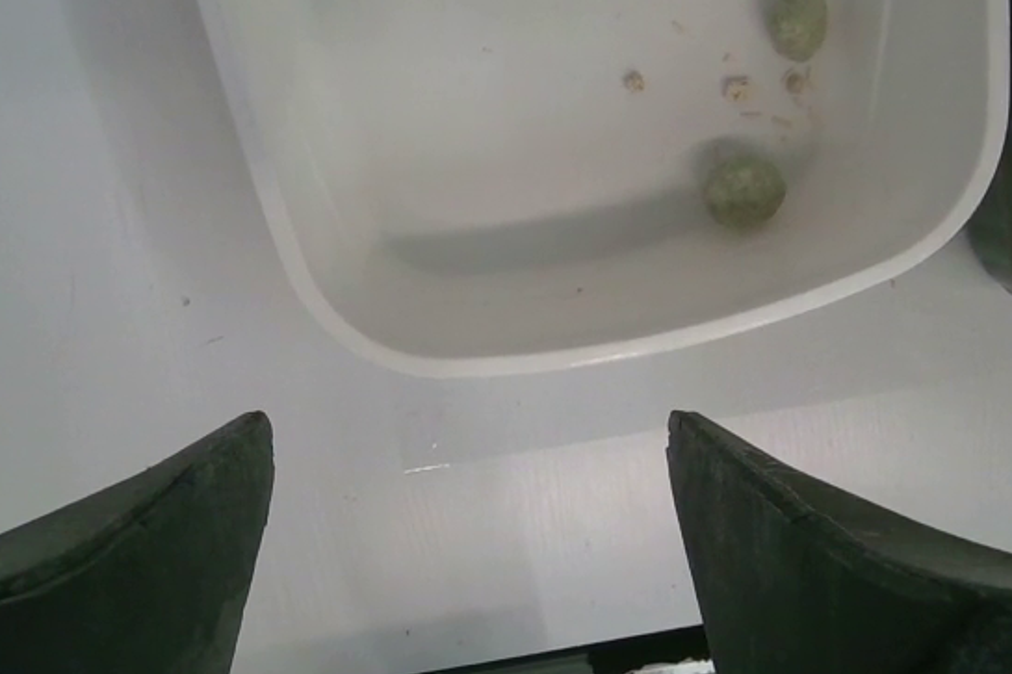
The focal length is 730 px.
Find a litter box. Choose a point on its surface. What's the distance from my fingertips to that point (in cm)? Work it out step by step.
Where the fingertips would meet: pixel (468, 429), depth ≈ 14.9 cm
Litter box: pixel (480, 82), depth ≈ 32.6 cm
Ahead = object depth - fingertip depth = 32.6 - 14.9 = 17.7 cm
Right of the fingertips ≈ 0.3 cm
Down from the fingertips ≈ -13.4 cm
Distance = √(ahead² + right² + down²) = √(17.7² + 0.3² + (-13.4)²) = 22.2 cm
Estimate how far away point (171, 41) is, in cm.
31.8
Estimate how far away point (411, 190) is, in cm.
33.3
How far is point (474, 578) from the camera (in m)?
0.37
